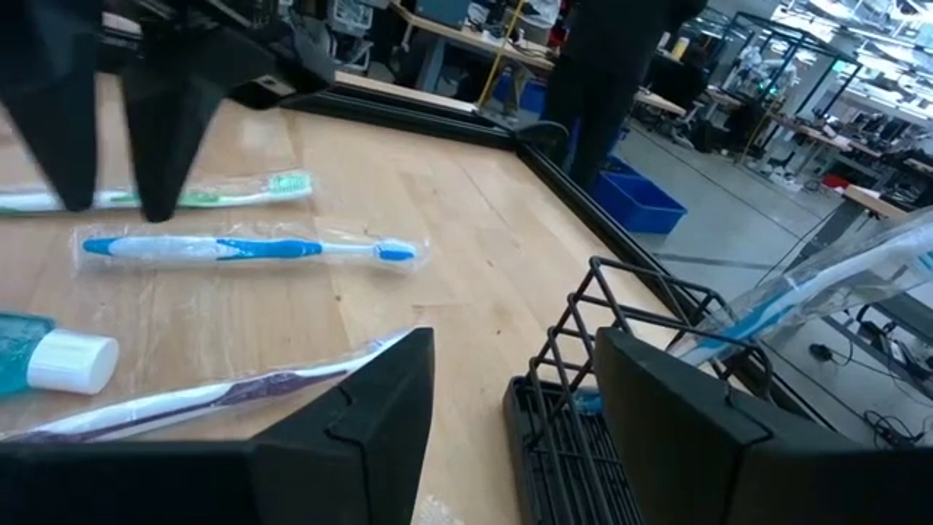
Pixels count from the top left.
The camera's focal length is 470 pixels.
Test item: indicate whether the blue mouthwash bottle at 53,358 is located left or right of the gripper.
Answer:
Left!
Which way should the end effector shift to line up with the blue-bristled toothbrush at 161,248, left or right?
Answer:
That's left.
How far back from the lens is the blue mouthwash bottle at 53,358?
Answer:
Estimated at 17.6 cm.
Which one, up or down in the camera frame, makes the tool point straight at the blue mouthwash bottle at 53,358?
Answer:
Down, as the camera sees it.
If the end effector travels 30 cm straight along where it's pointed, does it stop short of the blue-bristled toothbrush at 161,248? Answer yes or no.
Answer:
No
